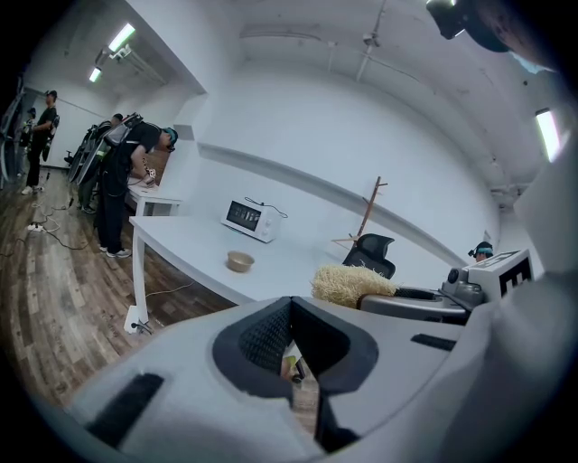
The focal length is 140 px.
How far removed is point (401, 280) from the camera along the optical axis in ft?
4.552

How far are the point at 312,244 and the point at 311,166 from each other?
2.671ft

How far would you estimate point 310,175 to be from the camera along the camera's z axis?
131.9 centimetres

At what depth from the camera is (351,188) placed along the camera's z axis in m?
1.257

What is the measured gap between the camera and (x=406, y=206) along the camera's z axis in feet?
3.964

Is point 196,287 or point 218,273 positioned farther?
point 196,287

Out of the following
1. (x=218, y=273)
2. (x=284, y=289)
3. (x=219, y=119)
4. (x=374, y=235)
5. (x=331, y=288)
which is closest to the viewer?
(x=331, y=288)

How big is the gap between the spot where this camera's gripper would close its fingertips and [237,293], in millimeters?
348

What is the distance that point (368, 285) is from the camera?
114 mm

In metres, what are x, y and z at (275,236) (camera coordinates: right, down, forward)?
(-0.126, 0.053, 1.229)

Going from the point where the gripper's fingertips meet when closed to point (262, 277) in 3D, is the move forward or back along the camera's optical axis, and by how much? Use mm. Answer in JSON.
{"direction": "forward", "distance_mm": 422}

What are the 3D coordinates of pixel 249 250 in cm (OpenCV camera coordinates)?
(-22.7, 11.3, 77.0)

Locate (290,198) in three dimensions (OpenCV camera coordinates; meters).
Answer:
(0.016, -0.349, 1.453)

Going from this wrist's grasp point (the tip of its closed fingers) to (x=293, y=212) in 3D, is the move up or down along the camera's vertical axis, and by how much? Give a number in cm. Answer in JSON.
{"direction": "up", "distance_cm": 24.5}

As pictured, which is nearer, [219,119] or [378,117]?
[378,117]

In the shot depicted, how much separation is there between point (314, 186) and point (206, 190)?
51.84 inches

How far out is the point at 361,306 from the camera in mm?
107

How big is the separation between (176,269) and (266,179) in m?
1.413

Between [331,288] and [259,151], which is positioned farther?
[259,151]

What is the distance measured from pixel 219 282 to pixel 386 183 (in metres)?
1.634

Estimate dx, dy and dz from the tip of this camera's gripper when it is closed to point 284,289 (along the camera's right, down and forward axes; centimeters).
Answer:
(-2.6, 17.3, 38.7)

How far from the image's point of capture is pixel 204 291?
1172mm

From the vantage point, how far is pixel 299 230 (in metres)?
1.470

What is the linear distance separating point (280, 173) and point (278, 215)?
67.1 cm

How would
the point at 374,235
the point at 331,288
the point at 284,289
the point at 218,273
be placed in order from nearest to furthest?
the point at 331,288
the point at 218,273
the point at 284,289
the point at 374,235

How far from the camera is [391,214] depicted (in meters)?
1.293

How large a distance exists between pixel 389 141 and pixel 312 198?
1124 millimetres
